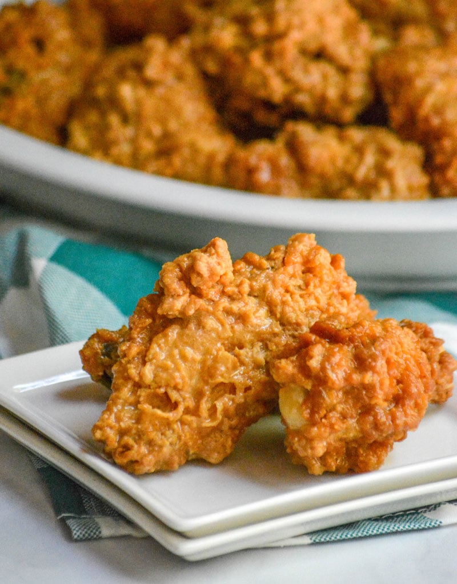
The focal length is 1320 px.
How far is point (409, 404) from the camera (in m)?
0.384
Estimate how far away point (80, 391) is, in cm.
41.7
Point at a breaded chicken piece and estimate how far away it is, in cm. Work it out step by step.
Location: (211, 348)
Edge pixels: (101, 442), (325, 250)
Size in pixels = sqrt((325 - 101)^2 + (442 - 250)^2) = 295 px
Real size ≈ 8.8 cm
Depth = focal length * real size / size in pixels = 1320 * 8.8 / 295 = 39.4 cm
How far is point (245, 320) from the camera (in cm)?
39.8
